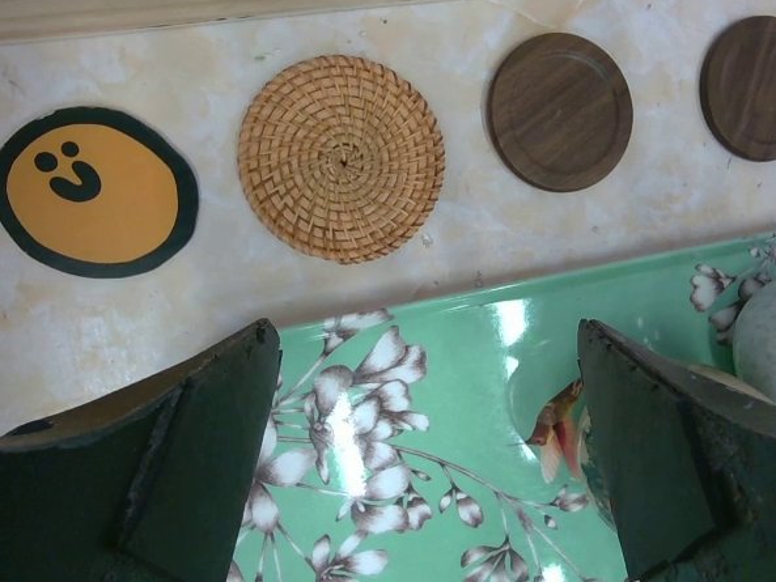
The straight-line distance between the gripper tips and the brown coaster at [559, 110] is 19.5 centimeters.
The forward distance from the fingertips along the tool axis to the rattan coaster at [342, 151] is 13.7 centimeters.
